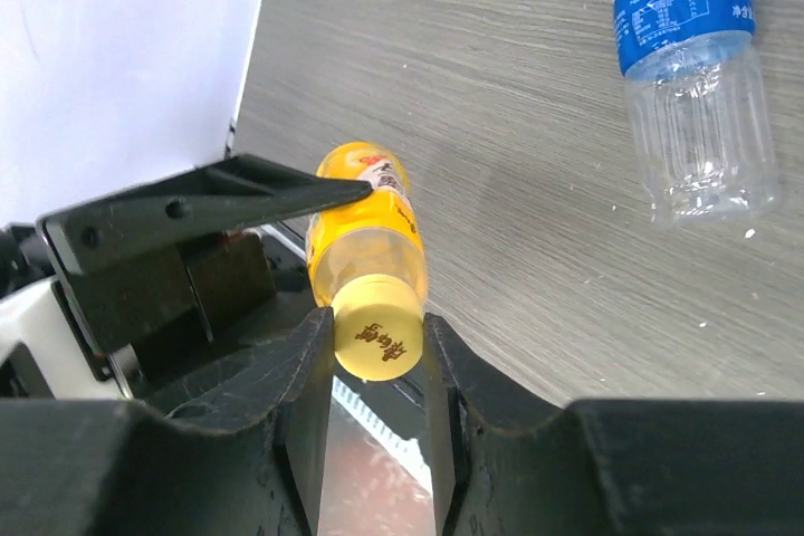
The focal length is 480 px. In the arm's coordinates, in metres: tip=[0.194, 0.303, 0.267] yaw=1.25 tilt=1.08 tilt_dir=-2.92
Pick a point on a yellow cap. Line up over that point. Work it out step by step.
Yellow cap: pixel (376, 304)
Going straight down, the gripper lands at: (378, 324)
Gap right in the picture ≈ 0.003 m
Gap up in the picture ≈ 0.006 m
Picture right, in the arm's axes = (cos(yaw), sin(yaw)) = (cos(1.25), sin(1.25)) = (0.315, 0.949)
Picture up, in the arm's axes = (-sin(yaw), cos(yaw)) = (-0.949, 0.315)
Move = gap right × picture right + gap up × picture up = 0.003 × (0.315, 0.949) + 0.006 × (-0.949, 0.315) = (-0.005, 0.005) m
Target = tip + move = (0.194, 0.303) + (-0.005, 0.005) = (0.189, 0.308) m
Length of the move = √((-0.005)² + 0.005²) = 0.007 m
Lined up to begin with (within 0.02 m)? 0.007 < 0.02, so yes
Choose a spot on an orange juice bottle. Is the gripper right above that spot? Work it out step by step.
Orange juice bottle: pixel (363, 239)
Going straight down, the gripper lands at: (378, 324)
Gap right in the picture ≈ -0.028 m
Gap up in the picture ≈ 0.028 m
Picture right, in the arm's axes = (cos(yaw), sin(yaw)) = (cos(1.25), sin(1.25)) = (0.315, 0.949)
Picture up, in the arm's axes = (-sin(yaw), cos(yaw)) = (-0.949, 0.315)
Move = gap right × picture right + gap up × picture up = -0.028 × (0.315, 0.949) + 0.028 × (-0.949, 0.315) = (-0.035, -0.018) m
Target = tip + move = (0.194, 0.303) + (-0.035, -0.018) = (0.159, 0.285) m
Length of the move = √((-0.035)² + (-0.018)²) = 0.039 m
Lined up (within 0.02 m)? 0.039 ≥ 0.02, so no
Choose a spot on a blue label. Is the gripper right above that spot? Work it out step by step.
Blue label: pixel (656, 22)
Going straight down, the gripper lands at: (378, 324)
Gap right in the picture ≈ 0.028 m
Gap up in the picture ≈ 0.151 m
Picture right, in the arm's axes = (cos(yaw), sin(yaw)) = (cos(1.25), sin(1.25)) = (0.315, 0.949)
Picture up, in the arm's axes = (-sin(yaw), cos(yaw)) = (-0.949, 0.315)
Move = gap right × picture right + gap up × picture up = 0.028 × (0.315, 0.949) + 0.151 × (-0.949, 0.315) = (-0.134, 0.074) m
Target = tip + move = (0.194, 0.303) + (-0.134, 0.074) = (0.060, 0.377) m
Length of the move = √((-0.134)² + 0.074²) = 0.153 m
Lined up (within 0.02 m)? 0.153 ≥ 0.02, so no
